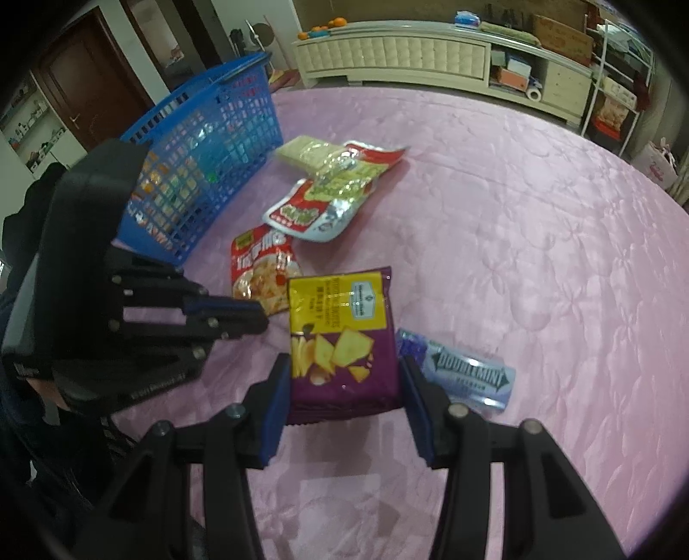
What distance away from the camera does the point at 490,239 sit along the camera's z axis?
184 millimetres

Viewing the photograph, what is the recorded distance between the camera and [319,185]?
23.2cm

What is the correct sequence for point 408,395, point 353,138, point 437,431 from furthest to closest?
point 353,138 > point 408,395 > point 437,431

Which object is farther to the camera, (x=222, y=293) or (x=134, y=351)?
(x=222, y=293)

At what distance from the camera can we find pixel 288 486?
136 mm

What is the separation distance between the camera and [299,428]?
0.501 ft

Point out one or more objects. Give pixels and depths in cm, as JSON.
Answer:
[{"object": "blue basket", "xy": [207, 172], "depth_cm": 21.3}, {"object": "purple chip bag", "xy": [342, 340], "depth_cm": 11.6}]

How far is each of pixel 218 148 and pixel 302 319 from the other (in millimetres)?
206

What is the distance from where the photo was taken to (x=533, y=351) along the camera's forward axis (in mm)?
143

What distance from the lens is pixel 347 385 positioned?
0.349 ft

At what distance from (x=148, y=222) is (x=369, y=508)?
27.8 cm

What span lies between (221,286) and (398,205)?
16.9 cm

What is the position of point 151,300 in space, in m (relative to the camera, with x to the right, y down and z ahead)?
(-0.128, 0.005, 0.139)

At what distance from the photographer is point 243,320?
0.561ft

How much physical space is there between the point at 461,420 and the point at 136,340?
153 millimetres

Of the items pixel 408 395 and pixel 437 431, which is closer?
pixel 437 431

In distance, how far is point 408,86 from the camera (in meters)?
1.13

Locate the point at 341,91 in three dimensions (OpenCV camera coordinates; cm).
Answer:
(-0.8, -34.0, 34.8)
